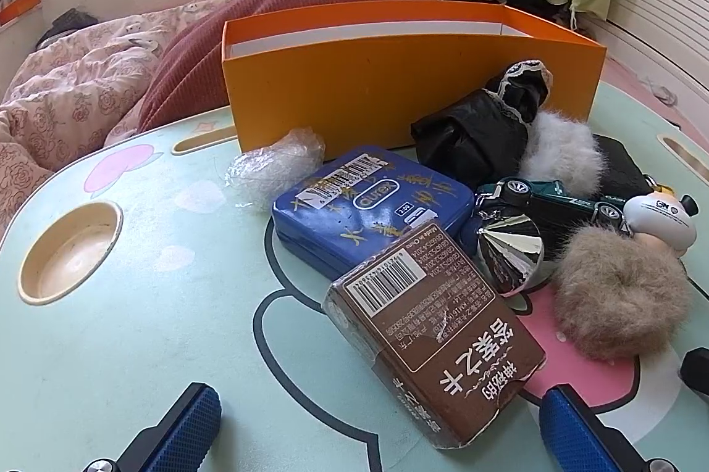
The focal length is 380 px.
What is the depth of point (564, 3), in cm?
79.1
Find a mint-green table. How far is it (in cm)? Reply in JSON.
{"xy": [146, 360], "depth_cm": 12.2}
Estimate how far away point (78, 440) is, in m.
0.099
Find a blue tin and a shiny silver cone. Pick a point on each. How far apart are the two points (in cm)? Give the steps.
Blue tin: at (375, 209), depth ≈ 14.0 cm
Shiny silver cone: at (511, 246), depth ≈ 12.5 cm
Gap in the image plane ≈ 4.9 cm
Depth gap = 14.0 - 12.5 = 1.5 cm
Distance = sqrt(gap in the image plane^2 + depth gap^2) = sqrt(4.9^2 + 1.5^2) = 5.1 cm
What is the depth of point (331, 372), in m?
0.121
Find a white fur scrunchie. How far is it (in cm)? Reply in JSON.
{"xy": [563, 153], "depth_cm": 14.6}
